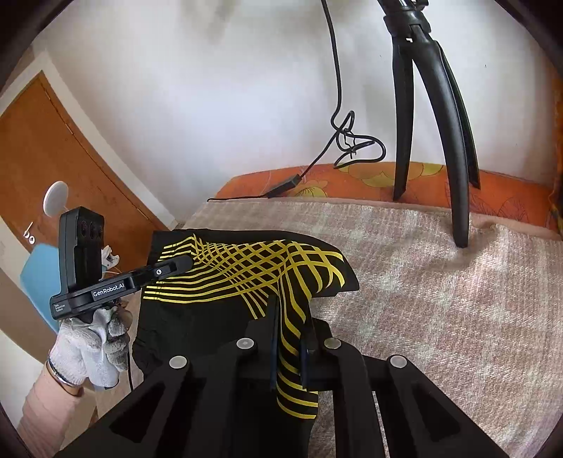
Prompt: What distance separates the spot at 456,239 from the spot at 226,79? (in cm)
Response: Around 38.3 cm.

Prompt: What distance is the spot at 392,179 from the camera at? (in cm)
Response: Around 23.2 cm.

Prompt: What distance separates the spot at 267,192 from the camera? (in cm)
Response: Around 33.5 cm.

